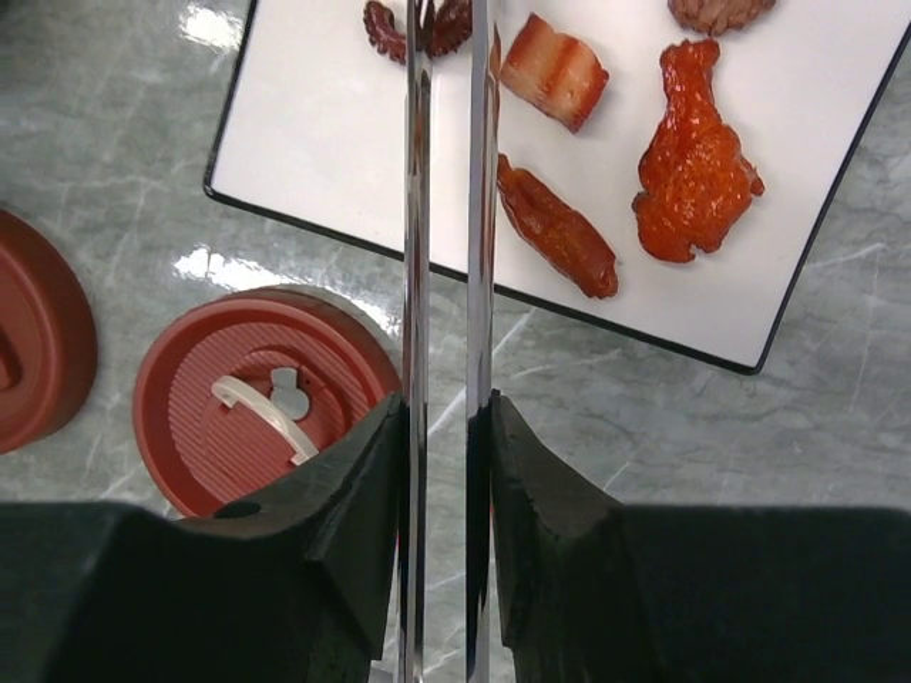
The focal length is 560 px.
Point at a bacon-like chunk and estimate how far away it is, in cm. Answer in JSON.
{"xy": [555, 71], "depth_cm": 18.2}
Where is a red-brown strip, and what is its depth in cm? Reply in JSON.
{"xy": [558, 228], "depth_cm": 19.1}
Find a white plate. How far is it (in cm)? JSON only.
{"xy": [328, 144], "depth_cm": 20.3}
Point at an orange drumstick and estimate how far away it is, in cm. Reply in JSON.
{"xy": [698, 144], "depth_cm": 17.9}
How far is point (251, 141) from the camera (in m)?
0.201
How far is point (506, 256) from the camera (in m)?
0.208
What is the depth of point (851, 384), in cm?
22.6
